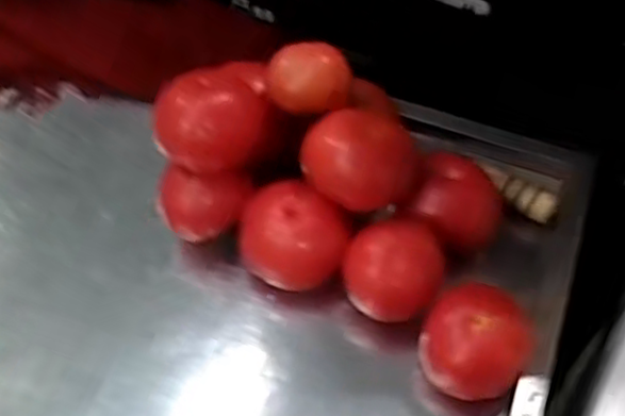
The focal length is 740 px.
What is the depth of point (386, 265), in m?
0.55
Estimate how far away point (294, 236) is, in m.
0.55
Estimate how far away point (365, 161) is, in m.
0.54
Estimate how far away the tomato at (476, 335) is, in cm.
54.6
